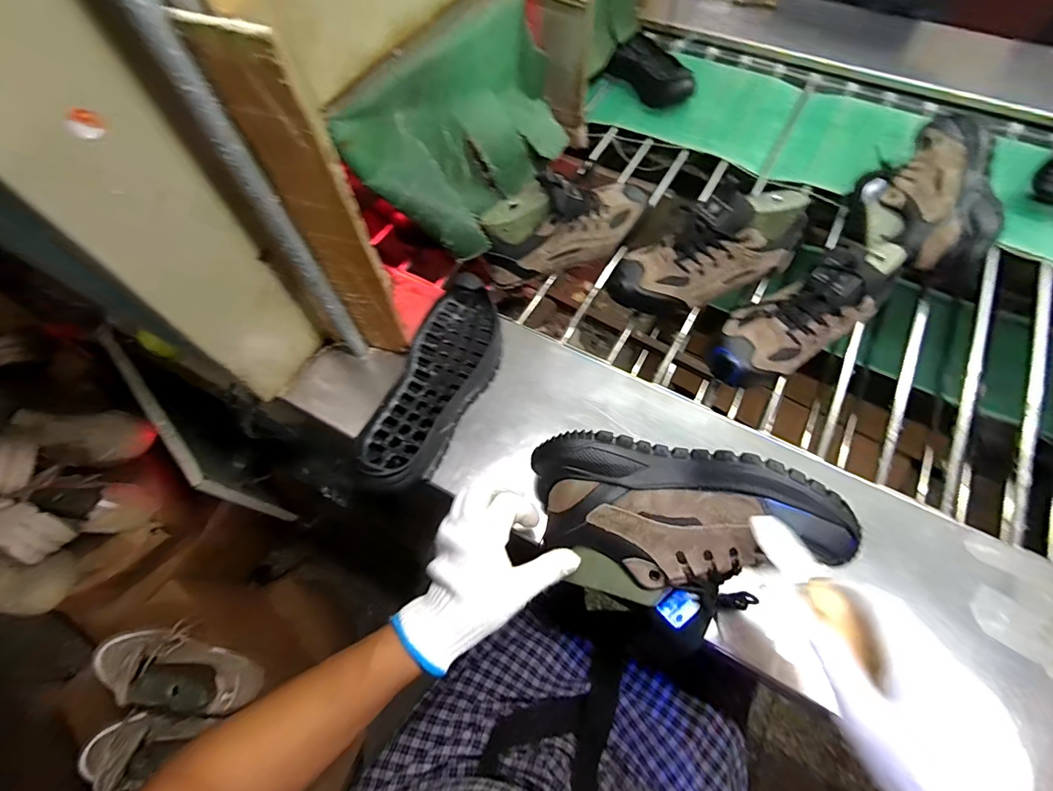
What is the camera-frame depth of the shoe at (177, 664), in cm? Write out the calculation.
Edge pixels: (92, 657), (264, 681)
True span across the view ~ 25.6 cm
Span in the image = sqrt((264 - 92)**2 + (681 - 657)**2) = 174 px
Focal length ~ 450 px
Depth = focal length * true span / span in the image = 450 * 25.6 / 174 = 66.2 cm
